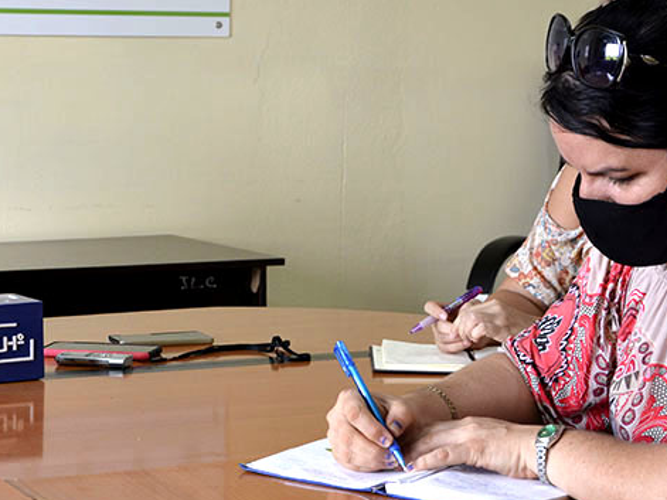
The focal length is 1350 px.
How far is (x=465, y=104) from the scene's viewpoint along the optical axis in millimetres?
4541

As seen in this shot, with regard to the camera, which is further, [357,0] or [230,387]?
[357,0]

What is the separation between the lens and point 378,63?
4.38 meters

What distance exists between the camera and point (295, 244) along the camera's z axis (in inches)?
171

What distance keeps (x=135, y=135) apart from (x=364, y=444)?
8.50 ft

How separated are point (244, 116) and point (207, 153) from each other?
6.6 inches

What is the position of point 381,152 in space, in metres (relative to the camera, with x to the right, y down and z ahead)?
(0.15, -0.32, 4.43)

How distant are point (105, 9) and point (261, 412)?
231 cm

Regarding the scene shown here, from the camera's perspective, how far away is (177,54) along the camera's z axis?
4043mm

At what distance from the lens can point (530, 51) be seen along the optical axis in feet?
15.2

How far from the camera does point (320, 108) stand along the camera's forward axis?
4306mm

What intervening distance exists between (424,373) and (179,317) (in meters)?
0.65

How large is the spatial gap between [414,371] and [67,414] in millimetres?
619

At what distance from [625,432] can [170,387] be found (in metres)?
0.69

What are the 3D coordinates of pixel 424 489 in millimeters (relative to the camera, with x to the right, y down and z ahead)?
(99, 265, 1507)

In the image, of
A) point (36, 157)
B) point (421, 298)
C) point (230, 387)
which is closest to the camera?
point (230, 387)

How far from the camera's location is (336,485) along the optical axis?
4.96 ft

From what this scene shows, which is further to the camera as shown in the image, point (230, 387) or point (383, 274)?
point (383, 274)

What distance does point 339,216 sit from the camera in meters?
4.40

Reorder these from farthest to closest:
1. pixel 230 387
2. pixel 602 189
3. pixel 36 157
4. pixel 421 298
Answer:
pixel 421 298
pixel 36 157
pixel 230 387
pixel 602 189

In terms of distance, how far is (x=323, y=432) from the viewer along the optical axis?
1792 millimetres

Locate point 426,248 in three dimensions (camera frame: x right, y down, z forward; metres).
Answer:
(0.31, 0.00, 4.56)

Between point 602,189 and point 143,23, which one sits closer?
point 602,189
